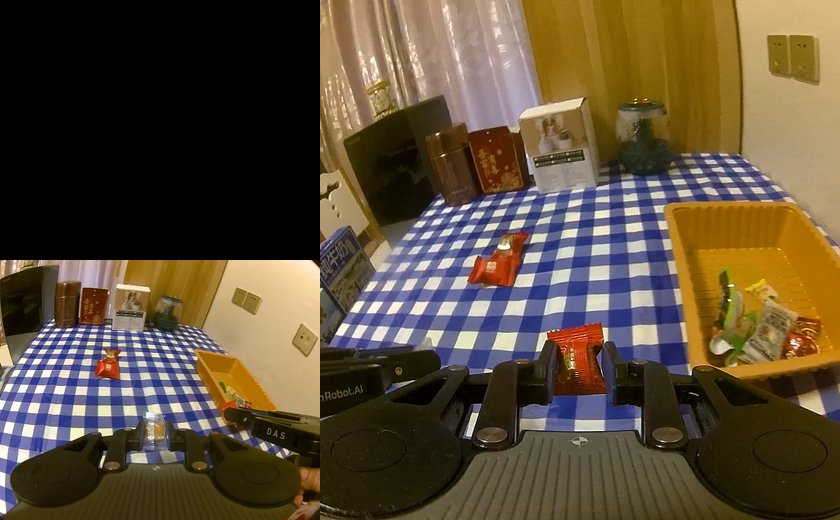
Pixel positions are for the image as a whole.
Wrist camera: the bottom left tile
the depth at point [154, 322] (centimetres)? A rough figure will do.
66 centimetres
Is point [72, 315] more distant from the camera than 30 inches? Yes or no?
no
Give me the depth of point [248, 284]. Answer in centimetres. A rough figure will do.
47 centimetres
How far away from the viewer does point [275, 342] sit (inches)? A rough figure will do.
16 inches
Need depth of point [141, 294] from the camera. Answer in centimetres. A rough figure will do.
49 centimetres
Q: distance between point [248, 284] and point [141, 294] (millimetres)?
504 millimetres
